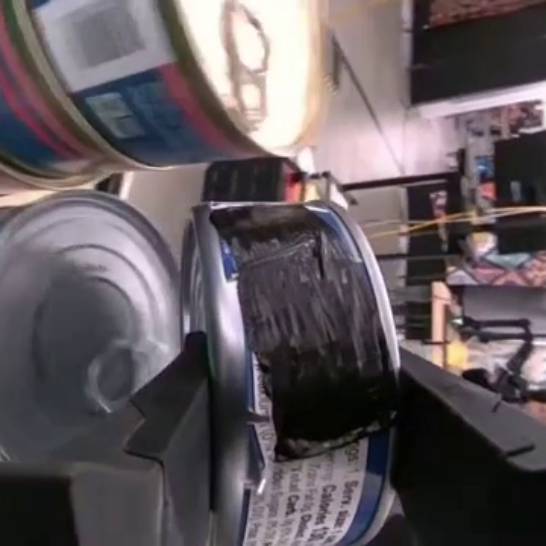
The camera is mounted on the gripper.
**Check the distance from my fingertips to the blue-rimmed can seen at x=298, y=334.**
The gap is 22 mm.

